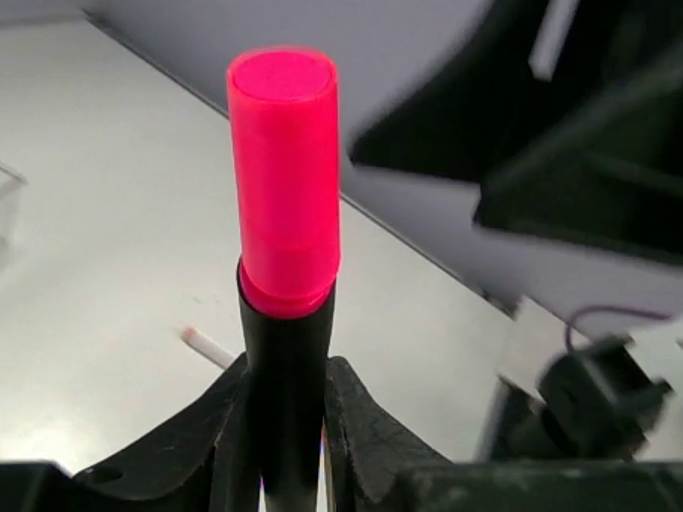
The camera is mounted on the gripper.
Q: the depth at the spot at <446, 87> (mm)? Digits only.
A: 216
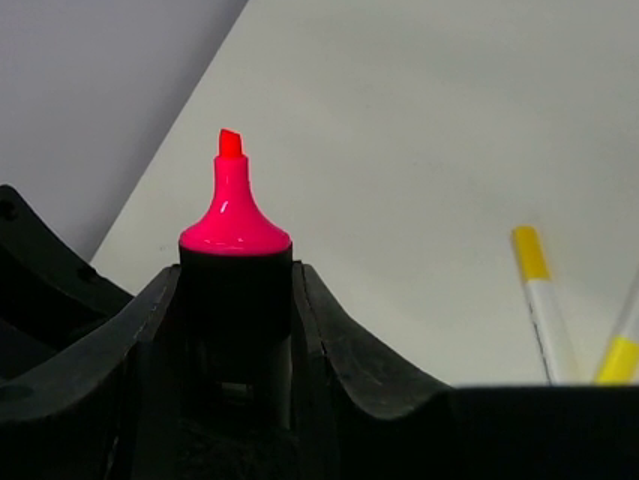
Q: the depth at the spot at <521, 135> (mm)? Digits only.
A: 343
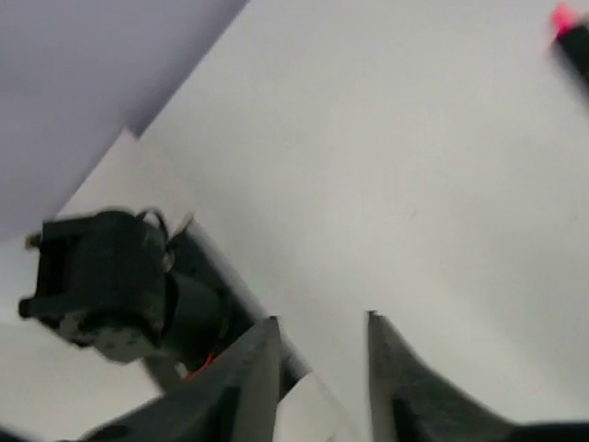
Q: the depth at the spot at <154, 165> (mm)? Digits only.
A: 576
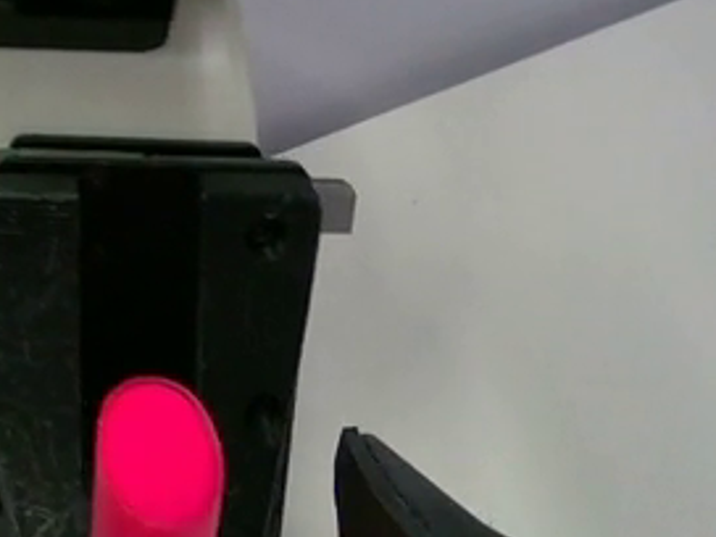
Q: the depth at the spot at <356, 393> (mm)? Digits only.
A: 553
